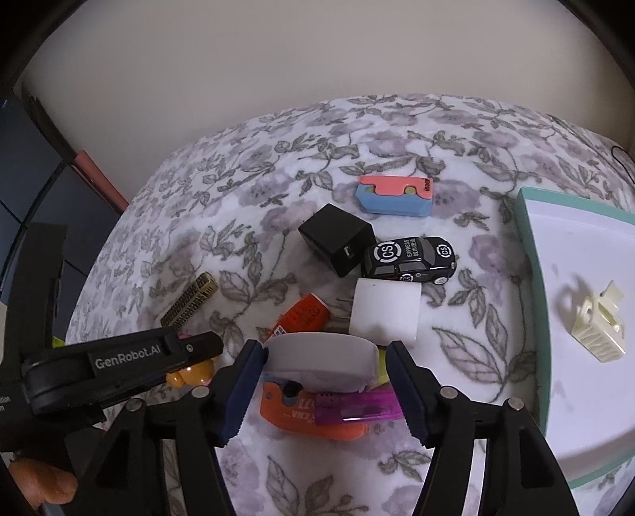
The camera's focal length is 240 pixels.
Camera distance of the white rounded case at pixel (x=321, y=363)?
0.104 m.

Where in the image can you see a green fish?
No green fish visible.

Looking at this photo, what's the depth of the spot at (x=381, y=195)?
0.204 m.

